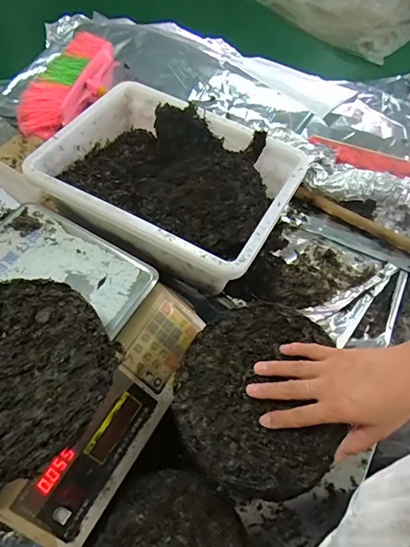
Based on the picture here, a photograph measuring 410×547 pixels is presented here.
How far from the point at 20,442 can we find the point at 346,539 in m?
0.283

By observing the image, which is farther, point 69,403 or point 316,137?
point 316,137

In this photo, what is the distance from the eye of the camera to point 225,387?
482mm

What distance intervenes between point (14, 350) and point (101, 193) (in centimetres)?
32.8

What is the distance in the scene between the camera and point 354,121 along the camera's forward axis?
0.904 meters

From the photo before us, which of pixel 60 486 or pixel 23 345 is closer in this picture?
pixel 23 345

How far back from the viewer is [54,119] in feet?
2.671

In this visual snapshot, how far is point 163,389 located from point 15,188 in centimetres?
43.0

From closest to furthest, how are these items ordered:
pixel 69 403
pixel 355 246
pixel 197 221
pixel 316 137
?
pixel 69 403
pixel 197 221
pixel 355 246
pixel 316 137

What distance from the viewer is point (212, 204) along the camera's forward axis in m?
0.651

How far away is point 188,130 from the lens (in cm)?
72.3

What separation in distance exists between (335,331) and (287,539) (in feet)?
1.102

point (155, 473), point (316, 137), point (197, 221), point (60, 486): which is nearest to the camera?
point (60, 486)

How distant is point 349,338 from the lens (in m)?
0.641

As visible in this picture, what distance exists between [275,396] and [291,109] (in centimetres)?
69.6

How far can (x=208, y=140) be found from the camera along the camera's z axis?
72.2cm

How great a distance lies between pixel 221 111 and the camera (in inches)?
36.15

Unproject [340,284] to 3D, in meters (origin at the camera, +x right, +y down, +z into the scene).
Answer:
(0.220, 0.017, 0.676)

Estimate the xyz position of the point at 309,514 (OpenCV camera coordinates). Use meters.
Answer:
(0.169, 0.389, 0.675)

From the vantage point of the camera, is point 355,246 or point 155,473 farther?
point 355,246

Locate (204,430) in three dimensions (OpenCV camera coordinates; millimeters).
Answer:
(-1, 174, 463)

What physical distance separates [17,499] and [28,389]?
13.7 centimetres

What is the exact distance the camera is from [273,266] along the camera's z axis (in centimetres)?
68.3
